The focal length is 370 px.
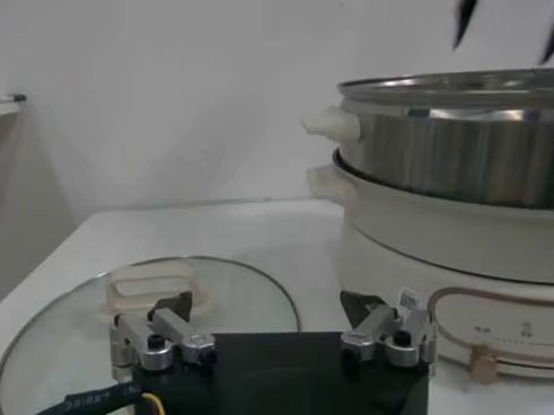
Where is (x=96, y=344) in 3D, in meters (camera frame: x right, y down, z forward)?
(-0.175, 0.133, 0.343)

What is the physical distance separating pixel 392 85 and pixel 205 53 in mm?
316

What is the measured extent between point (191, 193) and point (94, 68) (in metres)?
0.270

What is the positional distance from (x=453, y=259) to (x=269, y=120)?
0.436 meters

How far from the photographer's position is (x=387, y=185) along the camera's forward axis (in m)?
0.299

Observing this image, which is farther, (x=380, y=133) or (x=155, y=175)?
(x=155, y=175)

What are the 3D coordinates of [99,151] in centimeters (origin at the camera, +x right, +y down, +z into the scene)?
(-32.4, -10.2, 65.3)

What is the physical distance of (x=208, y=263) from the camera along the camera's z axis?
0.482 meters

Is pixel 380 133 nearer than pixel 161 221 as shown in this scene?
Yes

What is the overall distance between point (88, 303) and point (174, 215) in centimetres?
26.5

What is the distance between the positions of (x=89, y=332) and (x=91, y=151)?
399mm

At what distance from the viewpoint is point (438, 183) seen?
0.270m

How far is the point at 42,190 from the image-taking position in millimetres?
670

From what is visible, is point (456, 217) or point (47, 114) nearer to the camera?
point (456, 217)

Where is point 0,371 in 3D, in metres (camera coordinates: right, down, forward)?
(-0.248, 0.148, 0.310)

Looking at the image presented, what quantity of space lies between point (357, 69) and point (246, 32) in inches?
7.56

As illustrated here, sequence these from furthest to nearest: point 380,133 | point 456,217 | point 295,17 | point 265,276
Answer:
point 295,17 > point 265,276 > point 380,133 > point 456,217

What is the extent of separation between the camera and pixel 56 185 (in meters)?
0.669

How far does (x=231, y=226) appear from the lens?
1.967 ft

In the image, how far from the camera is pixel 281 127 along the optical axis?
65.6cm

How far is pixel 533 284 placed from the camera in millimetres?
273

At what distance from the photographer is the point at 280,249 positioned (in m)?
0.521

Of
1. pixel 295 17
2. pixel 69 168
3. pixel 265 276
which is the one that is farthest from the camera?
pixel 69 168
